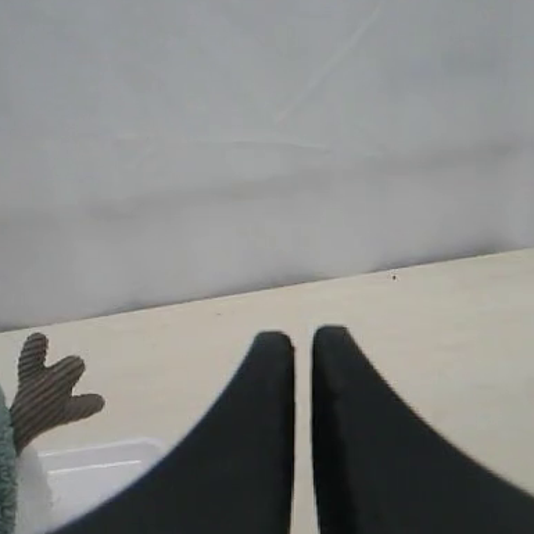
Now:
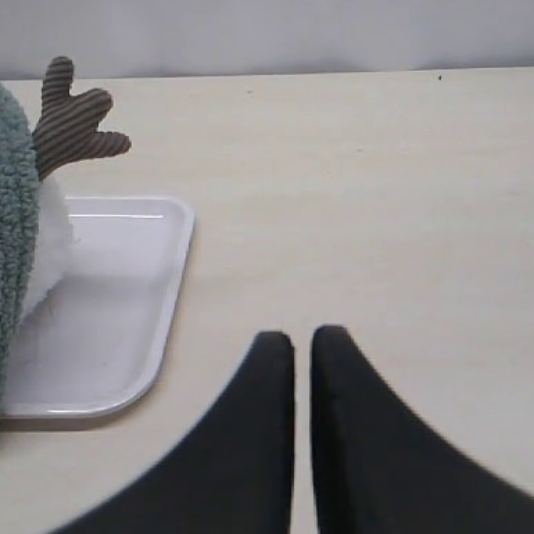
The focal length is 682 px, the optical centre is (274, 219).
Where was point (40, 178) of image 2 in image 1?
[18, 452]
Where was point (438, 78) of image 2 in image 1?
[393, 278]
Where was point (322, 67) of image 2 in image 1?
[284, 280]
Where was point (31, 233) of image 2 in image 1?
[10, 512]
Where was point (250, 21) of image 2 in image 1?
[212, 249]
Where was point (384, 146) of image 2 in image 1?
hidden
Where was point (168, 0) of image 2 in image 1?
[135, 242]
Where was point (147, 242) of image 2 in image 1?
hidden
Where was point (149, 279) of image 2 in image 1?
hidden
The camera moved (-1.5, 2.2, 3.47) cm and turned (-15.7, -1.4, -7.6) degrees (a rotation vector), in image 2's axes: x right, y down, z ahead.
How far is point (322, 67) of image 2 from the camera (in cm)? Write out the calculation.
Same point in image 1: (284, 280)
Lens distortion: small
Without the rotation = (284, 280) rotated by (15.7, 1.4, 7.6) degrees = (305, 94)
Shift in y = 94 - 67 = 27 px
Pixels from centre = 94 - 219 = -125 px
Depth = (focal length × move down - pixels from centre × move ahead) / shift = (682 × 2.2 - (-125) × 3.47) / 27 = (1500.4 - (-433.75)) / 27 = 1934.15 / 27 = 71.6 cm
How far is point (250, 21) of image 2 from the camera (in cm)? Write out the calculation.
Same point in image 1: (212, 249)
Lens distortion: small
Without the rotation = (212, 249) rotated by (15.7, 1.4, 7.6) degrees = (237, 52)
Shift in y = 52 - 21 = 31 px
Pixels from centre = 52 - 219 = -167 px
Depth = (focal length × move down - pixels from centre × move ahead) / shift = (682 × 2.2 - (-167) × 3.47) / 31 = (1500.4 - (-579.49)) / 31 = 2079.89 / 31 = 67.1 cm
